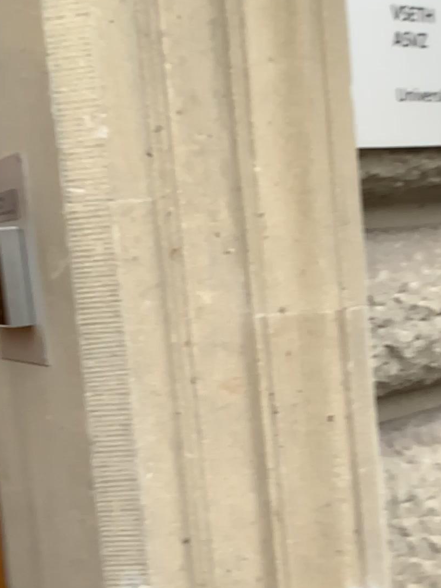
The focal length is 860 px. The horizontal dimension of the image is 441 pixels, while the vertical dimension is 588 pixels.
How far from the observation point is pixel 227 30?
0.81 m

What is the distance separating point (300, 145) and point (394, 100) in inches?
7.9

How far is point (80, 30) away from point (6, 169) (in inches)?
7.2

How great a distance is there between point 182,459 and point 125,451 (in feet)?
0.19

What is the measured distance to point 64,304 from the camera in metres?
0.80

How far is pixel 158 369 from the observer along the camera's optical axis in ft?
2.63

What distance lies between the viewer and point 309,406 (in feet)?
2.76

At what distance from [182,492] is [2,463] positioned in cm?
32

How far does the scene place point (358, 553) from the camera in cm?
85

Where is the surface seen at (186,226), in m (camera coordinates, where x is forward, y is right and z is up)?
(0.80, -0.03, 0.06)

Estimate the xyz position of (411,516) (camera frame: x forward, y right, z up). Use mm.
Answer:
(1010, 227, -265)

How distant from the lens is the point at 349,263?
2.76 ft

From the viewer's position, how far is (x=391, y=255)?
1009 millimetres

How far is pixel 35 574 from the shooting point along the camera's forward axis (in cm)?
96

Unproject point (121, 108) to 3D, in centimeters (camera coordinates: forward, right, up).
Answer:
(78, -9, 17)

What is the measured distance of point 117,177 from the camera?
0.78 meters
